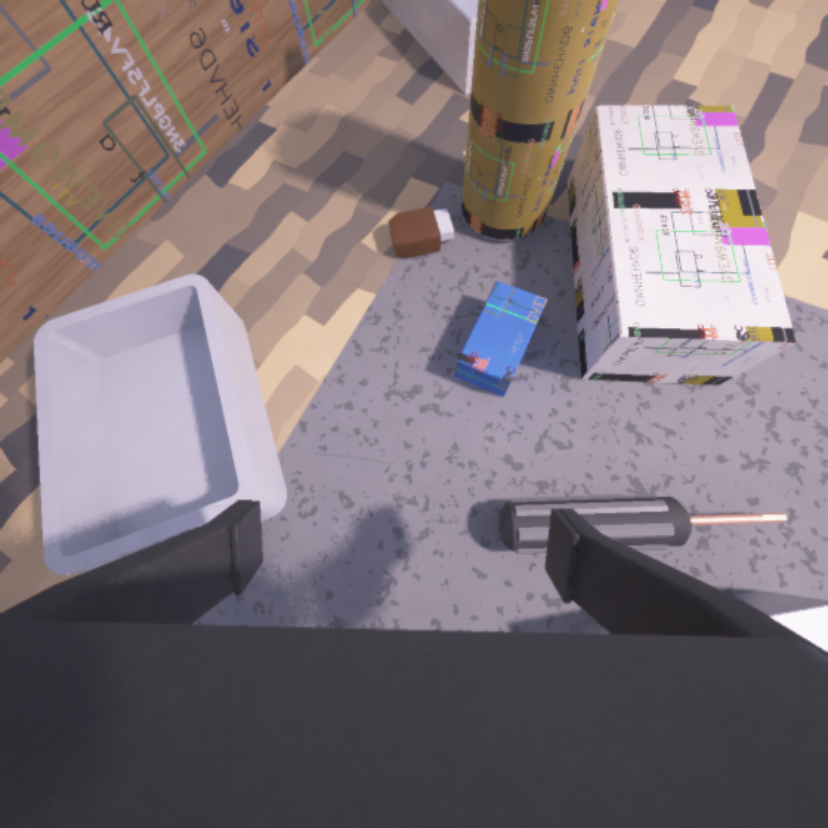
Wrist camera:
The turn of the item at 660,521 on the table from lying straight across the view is 2°.
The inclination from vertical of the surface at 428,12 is 0°.
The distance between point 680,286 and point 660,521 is 10.3 centimeters.
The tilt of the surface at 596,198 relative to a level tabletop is 90°.
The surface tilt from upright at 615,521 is 81°.
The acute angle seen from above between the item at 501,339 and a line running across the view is 64°.
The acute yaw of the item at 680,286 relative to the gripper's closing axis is 87°.
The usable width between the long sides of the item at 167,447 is 7.5 centimeters.
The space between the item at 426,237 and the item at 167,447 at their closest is 10.1 centimeters.
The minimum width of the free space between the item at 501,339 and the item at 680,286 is 2.2 centimeters.
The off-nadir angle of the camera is 19°.
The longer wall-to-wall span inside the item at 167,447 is 11.2 centimeters.
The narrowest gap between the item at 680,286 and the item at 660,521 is 6.1 centimeters.
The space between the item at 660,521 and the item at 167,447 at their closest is 10.6 centimeters.
